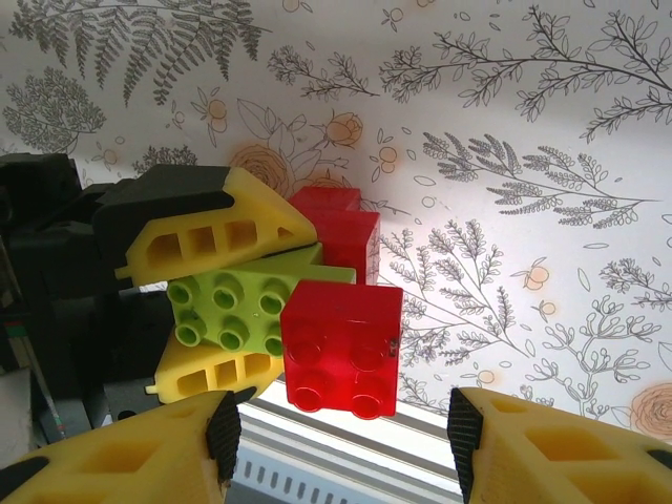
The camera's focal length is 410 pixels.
Across, is the red plastic brick at pixel [341, 328] bigger than 1.4cm? Answer yes or no.
Answer: yes
Compute the depth of the red plastic brick at pixel [341, 328] in camera coordinates.
Answer: 10.5cm
